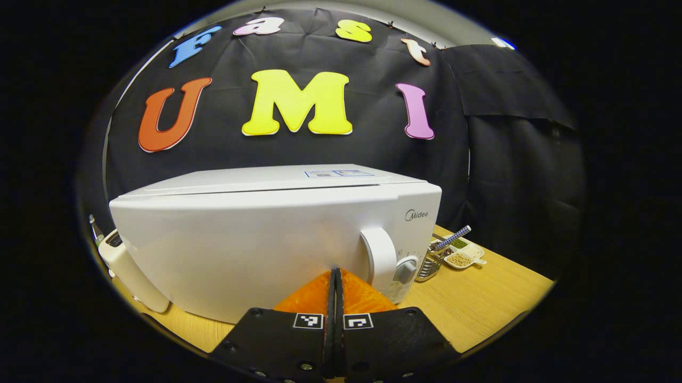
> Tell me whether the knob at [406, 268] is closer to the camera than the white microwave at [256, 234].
Nope
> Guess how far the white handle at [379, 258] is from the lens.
119mm
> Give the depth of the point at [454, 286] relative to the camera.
241mm
